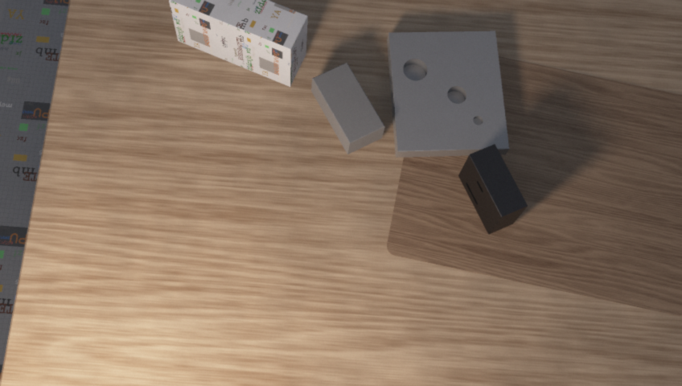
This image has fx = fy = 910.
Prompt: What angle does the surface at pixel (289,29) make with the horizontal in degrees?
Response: 0

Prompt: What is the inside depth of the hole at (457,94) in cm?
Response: 1.3

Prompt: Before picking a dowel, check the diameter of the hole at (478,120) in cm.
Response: 1.1

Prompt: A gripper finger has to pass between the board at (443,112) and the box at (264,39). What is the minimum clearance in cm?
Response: 9.2

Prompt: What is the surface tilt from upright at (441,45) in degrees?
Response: 90

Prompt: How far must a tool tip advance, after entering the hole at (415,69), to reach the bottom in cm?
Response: 1.4

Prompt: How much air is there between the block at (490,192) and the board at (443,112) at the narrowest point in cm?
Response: 1.2

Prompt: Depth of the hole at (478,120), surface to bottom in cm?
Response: 0.6

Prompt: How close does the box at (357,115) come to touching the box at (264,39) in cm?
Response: 2.3

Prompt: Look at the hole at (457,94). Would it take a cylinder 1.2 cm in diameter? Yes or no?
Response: yes

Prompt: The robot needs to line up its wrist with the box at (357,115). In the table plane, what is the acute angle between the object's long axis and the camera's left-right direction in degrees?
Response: 62

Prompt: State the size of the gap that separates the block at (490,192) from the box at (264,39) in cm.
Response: 20.7

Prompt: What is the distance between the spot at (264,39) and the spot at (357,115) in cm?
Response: 12.6

